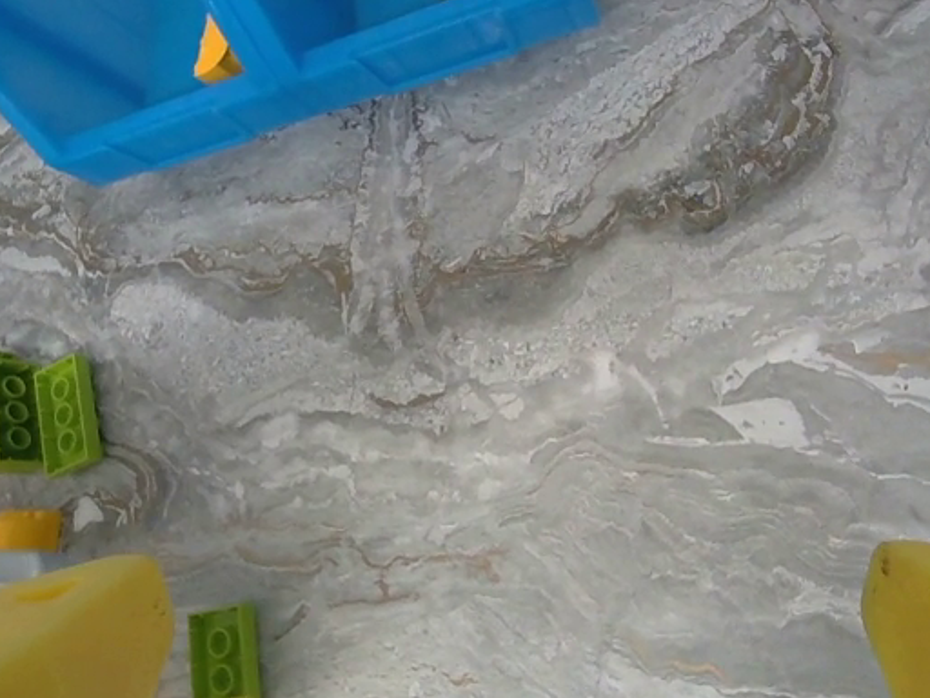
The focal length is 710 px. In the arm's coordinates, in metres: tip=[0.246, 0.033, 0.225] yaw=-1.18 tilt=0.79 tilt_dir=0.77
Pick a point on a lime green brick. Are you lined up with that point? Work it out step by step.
Lime green brick: pixel (68, 422)
Going straight down, the gripper lands at: (704, 535)
Error right in the image ≈ -0.341 m
Error up in the image ≈ 0.064 m
Image right, in the arm's axes = (cos(yaw), sin(yaw)) = (cos(-1.18), sin(-1.18)) = (0.381, -0.925)
Image up, in the arm's axes = (-sin(yaw), cos(yaw)) = (0.925, 0.381)
Move = error right · image right + error up · image up = -0.341 · (0.381, -0.925) + 0.064 · (0.925, 0.381) = (-0.071, 0.340) m
New position = tip + move = (0.246, 0.033) + (-0.071, 0.340) = (0.175, 0.373) m
Length of the move = √((-0.071)² + 0.340²) = 0.347 m
Lined up (within 0.02 m)? 0.347 ≥ 0.02, so no
